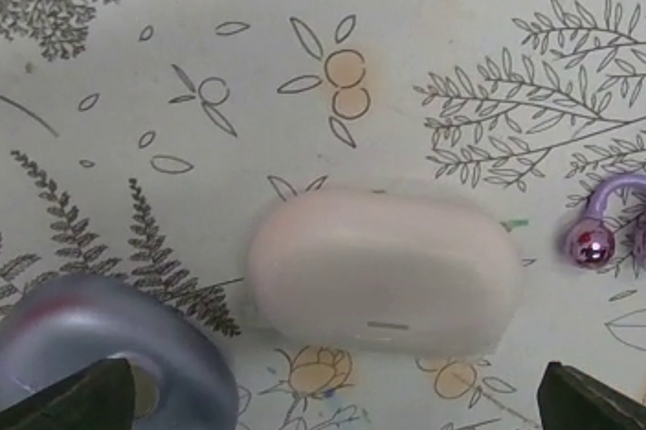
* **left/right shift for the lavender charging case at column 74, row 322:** 6.1 cm left.
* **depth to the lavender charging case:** 16.6 cm.
